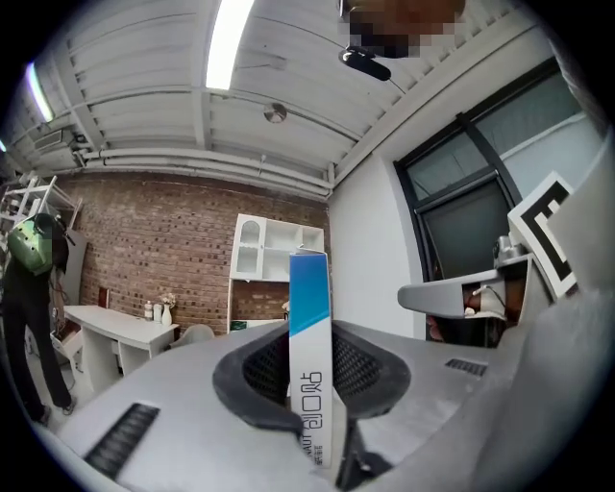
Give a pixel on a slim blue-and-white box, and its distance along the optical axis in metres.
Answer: 309,326, 0.08 m
